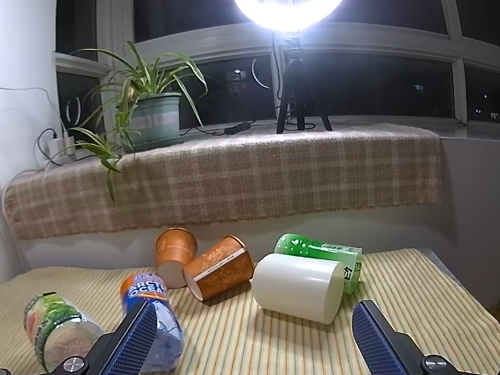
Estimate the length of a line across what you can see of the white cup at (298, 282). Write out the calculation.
Actual span ≈ 6.9 cm
Opposite edges: (290, 315), (304, 258)
Span in the image = √((304 − 290)² + (315 − 258)²) = 59 px
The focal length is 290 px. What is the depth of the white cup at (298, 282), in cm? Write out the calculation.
Distance = focal length × actual span / span in the image = 290 × 6.9 / 59 = 33.9 cm
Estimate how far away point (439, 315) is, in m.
0.306
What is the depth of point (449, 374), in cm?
6.2
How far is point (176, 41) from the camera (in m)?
1.070
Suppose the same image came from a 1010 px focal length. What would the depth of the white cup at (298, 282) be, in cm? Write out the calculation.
Distance = focal length × actual span / span in the image = 1010 × 6.9 / 59 = 118.1 cm
